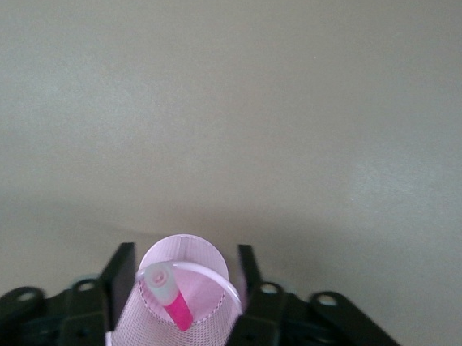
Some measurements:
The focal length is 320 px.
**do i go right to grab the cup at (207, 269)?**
yes

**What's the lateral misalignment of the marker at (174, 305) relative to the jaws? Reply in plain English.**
The side-to-side move that centers the gripper on the marker at (174, 305) is 10 mm left.

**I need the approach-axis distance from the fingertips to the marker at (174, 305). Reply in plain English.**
The gripper's remaining advance to be level with the marker at (174, 305) is 38 mm.

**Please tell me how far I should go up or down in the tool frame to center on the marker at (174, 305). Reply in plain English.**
In gripper coordinates, the vertical delta from the gripper's pointing axis to the marker at (174, 305) is 41 mm down.

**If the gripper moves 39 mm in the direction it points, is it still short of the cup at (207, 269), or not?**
no

